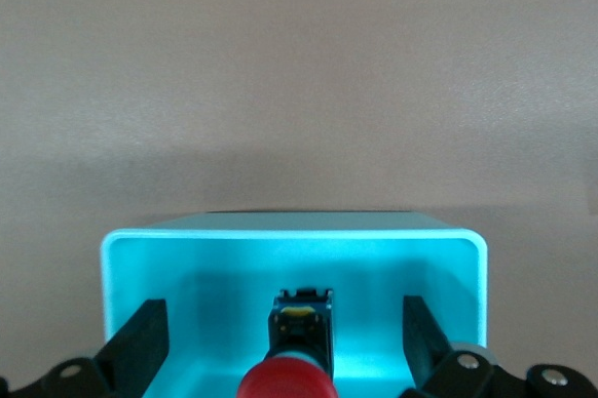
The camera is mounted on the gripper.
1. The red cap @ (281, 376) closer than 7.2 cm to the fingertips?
Yes
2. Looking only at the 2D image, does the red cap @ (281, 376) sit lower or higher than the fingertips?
Lower
